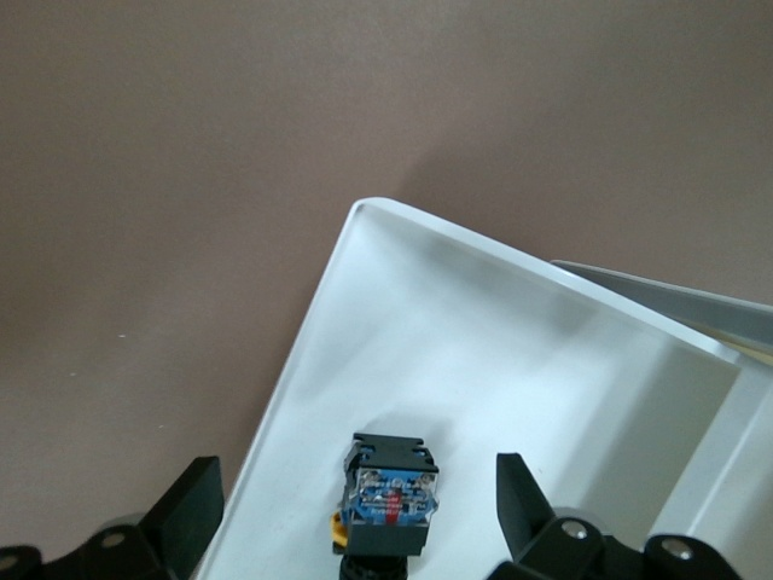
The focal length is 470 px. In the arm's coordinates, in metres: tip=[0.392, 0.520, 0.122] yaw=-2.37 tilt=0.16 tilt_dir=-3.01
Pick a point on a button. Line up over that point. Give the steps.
Button: at (389, 488)
Spot straight below the gripper: (352, 411)
Error right in the image ≈ 0.012 m
Error up in the image ≈ -0.022 m
Image right, in the arm's axes = (cos(yaw), sin(yaw)) = (cos(-2.37), sin(-2.37)) = (-0.717, -0.697)
Image up, in the arm's axes = (-sin(yaw), cos(yaw)) = (0.697, -0.717)
Move = error right · image right + error up · image up = 0.012 · (-0.717, -0.697) + (-0.022) · (0.697, -0.717) = (-0.024, 0.007) m
New position = tip + move = (0.392, 0.520) + (-0.024, 0.007) = (0.368, 0.527) m
Distance to move = √((-0.024)² + 0.007²) = 0.025 m
Lined up to begin with (within 0.02 m)? 0.025 ≥ 0.02, so no
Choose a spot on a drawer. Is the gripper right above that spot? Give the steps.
Drawer: at (483, 351)
Spot straight below the gripper: (352, 411)
Error right in the image ≈ 0.059 m
Error up in the image ≈ 0.023 m
Image right, in the arm's axes = (cos(yaw), sin(yaw)) = (cos(-2.37), sin(-2.37)) = (-0.717, -0.697)
Image up, in the arm's axes = (-sin(yaw), cos(yaw)) = (0.697, -0.717)
Move = error right · image right + error up · image up = 0.059 · (-0.717, -0.697) + 0.023 · (0.697, -0.717) = (-0.026, -0.058) m
New position = tip + move = (0.392, 0.520) + (-0.026, -0.058) = (0.366, 0.462) m
Distance to move = √((-0.026)² + (-0.058)²) = 0.064 m
Lined up (within 0.02 m)? 0.064 ≥ 0.02, so no
